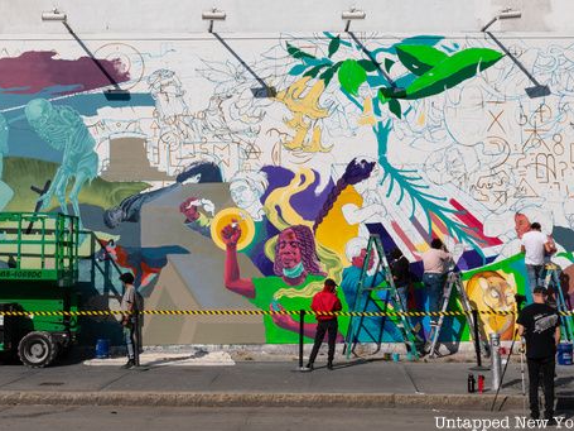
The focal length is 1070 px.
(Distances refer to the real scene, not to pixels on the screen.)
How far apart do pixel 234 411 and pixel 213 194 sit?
20.3 ft

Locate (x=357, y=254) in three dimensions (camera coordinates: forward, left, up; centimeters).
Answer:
(1973, -128, -71)

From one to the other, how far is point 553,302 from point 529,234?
4.20ft

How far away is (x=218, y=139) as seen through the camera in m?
19.9

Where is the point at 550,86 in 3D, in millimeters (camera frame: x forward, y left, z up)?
(20164, -4825, 2363)

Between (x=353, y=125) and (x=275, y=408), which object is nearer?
(x=275, y=408)

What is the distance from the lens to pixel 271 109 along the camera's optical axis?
20.0 meters

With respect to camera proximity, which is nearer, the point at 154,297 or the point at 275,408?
the point at 275,408

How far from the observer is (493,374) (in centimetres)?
1532

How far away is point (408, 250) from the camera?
19.8 metres

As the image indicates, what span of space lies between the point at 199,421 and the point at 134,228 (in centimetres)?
703

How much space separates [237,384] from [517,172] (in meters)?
7.21

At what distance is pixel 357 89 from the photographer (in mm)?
20104

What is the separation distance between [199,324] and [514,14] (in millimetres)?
7995

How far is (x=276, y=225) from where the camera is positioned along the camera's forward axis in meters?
19.7

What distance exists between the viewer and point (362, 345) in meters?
19.7

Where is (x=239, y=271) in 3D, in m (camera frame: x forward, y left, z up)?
(19.71, 0.88, -1.02)

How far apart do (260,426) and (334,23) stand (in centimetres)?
982

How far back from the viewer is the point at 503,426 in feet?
42.7

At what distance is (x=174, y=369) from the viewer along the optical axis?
17.7 meters
